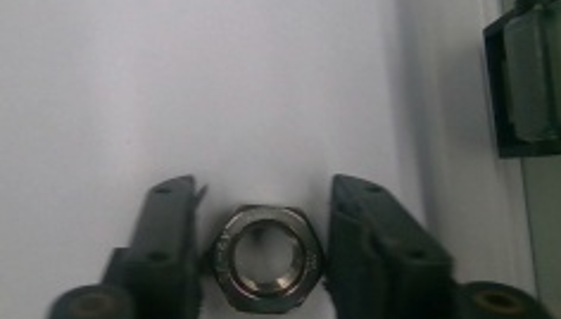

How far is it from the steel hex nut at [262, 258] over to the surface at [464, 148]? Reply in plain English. Measured in 3D, the distance from the steel hex nut at [262, 258] to the surface at [464, 148] is 50 mm.
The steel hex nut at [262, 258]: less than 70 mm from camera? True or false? False.
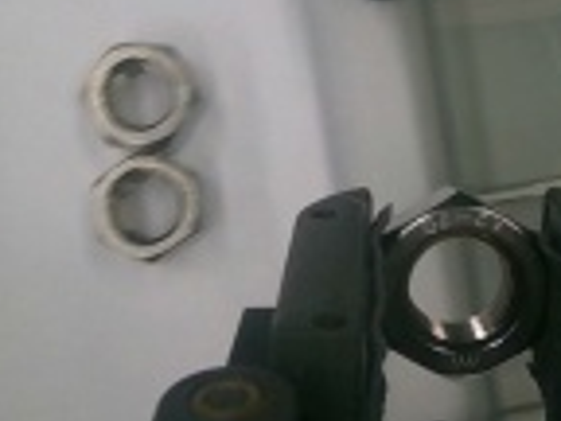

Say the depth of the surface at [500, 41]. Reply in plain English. The distance between the lens and the surface at [500, 41] is 184 mm.
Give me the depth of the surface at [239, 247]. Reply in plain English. Measured from the camera, the surface at [239, 247] is 188 mm away.
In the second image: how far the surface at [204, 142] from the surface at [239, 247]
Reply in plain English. The surface at [204, 142] and the surface at [239, 247] sit about 24 mm from each other.
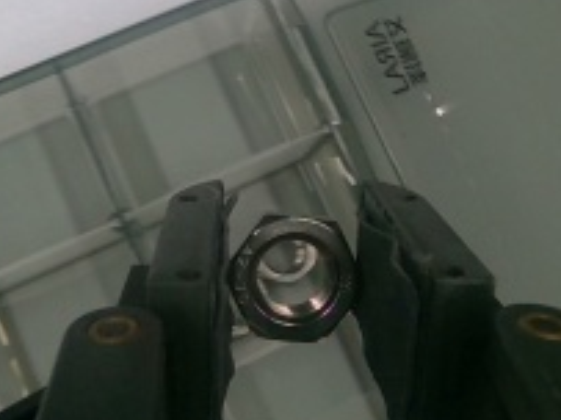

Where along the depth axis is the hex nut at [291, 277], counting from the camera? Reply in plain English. The z-distance from the camera to the hex nut at [291, 277] is 88 mm.
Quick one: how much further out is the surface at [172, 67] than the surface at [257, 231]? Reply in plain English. Behind the surface at [257, 231], at a greater camera distance, sits the surface at [172, 67], by 123 mm.
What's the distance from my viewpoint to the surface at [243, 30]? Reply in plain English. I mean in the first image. As far as I can tell, the surface at [243, 30] is 112 mm from the camera.
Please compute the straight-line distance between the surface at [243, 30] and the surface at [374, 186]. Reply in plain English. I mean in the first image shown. The distance separating the surface at [243, 30] and the surface at [374, 186] is roughly 46 mm.
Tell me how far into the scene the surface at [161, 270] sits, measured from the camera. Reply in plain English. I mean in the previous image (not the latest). The estimated depth of the surface at [161, 270] from the camera is 189 mm.
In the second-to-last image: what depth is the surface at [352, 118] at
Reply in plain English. The distance from the camera to the surface at [352, 118] is 187 mm.
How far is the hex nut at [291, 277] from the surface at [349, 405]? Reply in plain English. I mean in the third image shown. A straight line from the hex nut at [291, 277] to the surface at [349, 405] would be 134 mm long.
